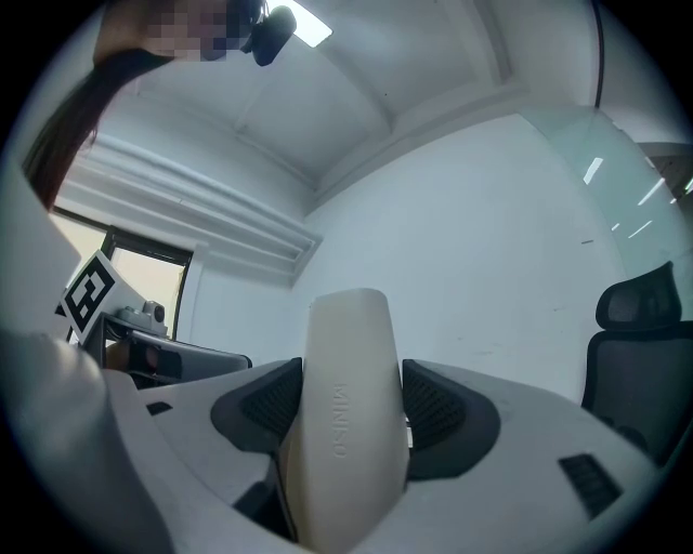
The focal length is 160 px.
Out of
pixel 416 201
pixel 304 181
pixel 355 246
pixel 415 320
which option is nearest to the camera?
pixel 415 320

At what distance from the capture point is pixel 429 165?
3.679 feet

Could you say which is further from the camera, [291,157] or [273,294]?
[291,157]

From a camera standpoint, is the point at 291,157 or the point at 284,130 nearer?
the point at 284,130

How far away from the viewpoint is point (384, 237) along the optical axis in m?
1.251

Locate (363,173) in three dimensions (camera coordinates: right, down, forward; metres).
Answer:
(0.204, -1.400, 1.964)

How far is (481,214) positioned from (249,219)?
6.111ft

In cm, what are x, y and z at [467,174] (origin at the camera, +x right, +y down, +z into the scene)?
(84.8, -74.1, 90.1)

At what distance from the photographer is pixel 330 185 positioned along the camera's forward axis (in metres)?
2.352

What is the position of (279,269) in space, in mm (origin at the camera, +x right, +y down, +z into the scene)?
(-862, -112, 1994)

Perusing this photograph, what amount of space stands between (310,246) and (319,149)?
62.71 inches

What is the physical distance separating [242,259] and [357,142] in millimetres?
2308

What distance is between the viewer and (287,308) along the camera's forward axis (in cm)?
192.8

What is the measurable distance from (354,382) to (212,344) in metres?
1.784

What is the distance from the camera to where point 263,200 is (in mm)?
1893

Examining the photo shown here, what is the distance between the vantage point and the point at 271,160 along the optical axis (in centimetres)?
208.2

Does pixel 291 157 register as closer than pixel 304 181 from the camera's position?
Yes

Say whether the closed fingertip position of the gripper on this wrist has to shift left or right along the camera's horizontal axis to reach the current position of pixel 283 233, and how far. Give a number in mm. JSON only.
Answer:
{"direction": "left", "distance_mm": 688}

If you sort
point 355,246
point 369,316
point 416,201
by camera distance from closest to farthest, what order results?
point 369,316
point 416,201
point 355,246

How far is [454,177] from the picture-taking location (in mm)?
962

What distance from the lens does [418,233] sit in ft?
3.499

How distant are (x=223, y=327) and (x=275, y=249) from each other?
3.584 feet

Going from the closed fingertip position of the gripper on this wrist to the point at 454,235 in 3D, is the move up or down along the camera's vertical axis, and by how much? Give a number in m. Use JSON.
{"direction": "up", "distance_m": 0.322}

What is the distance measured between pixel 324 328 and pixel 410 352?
975mm

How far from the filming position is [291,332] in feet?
5.805

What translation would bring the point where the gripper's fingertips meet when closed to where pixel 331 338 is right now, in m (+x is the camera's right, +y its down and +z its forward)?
(-0.003, -0.016, -0.007)

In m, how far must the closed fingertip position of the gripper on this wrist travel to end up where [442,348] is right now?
0.926
